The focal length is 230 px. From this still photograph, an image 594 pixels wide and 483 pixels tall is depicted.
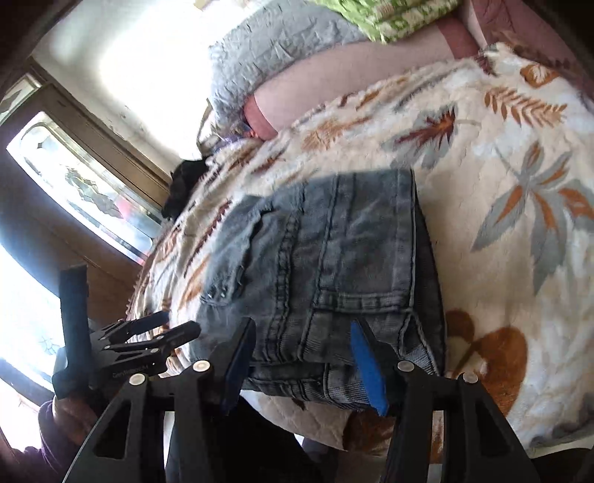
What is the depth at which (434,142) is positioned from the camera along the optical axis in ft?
0.704

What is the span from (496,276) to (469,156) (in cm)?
14.2

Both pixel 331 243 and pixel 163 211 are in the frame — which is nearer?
pixel 331 243

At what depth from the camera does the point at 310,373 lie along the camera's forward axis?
14.0 centimetres

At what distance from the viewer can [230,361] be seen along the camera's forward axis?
8.0 cm

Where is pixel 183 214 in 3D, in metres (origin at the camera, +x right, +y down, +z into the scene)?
(-0.464, -0.189, 0.802)

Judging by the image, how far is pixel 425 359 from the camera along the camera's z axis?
0.341ft

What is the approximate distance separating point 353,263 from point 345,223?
0.116 feet

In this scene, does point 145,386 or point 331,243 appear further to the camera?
point 331,243

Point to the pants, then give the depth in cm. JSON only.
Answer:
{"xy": [327, 268], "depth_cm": 16.1}

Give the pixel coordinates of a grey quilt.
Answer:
[281, 48]

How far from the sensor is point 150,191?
1.167 m

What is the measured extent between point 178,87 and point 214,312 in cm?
121.7

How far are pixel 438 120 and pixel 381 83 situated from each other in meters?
0.337

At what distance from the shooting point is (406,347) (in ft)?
0.369

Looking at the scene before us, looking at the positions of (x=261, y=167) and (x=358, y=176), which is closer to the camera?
(x=358, y=176)

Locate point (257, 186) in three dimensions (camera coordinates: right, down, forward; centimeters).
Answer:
(-9.4, -16.2, 46.3)

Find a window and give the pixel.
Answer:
(85,196)

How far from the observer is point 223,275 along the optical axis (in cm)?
22.7

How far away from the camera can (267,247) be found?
190 mm
